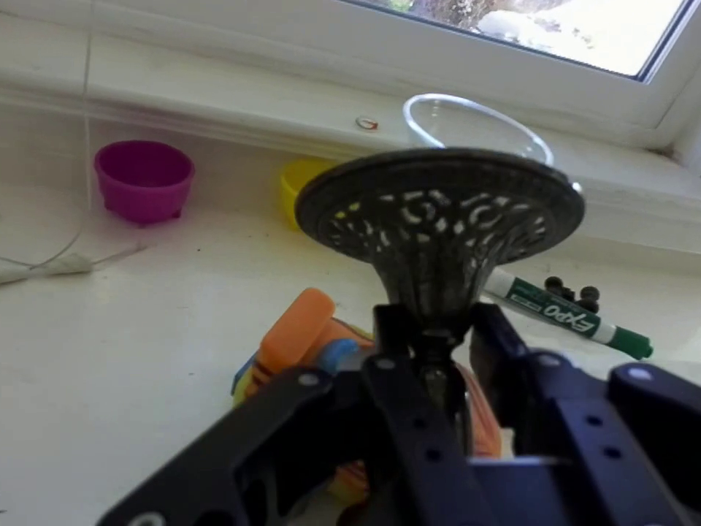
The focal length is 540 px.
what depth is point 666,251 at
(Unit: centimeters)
~50.5cm
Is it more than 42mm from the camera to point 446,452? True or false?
true
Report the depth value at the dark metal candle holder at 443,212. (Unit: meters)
~0.144m
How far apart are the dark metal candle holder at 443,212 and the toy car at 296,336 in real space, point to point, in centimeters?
~9.9cm
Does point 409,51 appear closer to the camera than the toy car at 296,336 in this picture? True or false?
false
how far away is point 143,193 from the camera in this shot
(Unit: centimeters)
~32.6cm
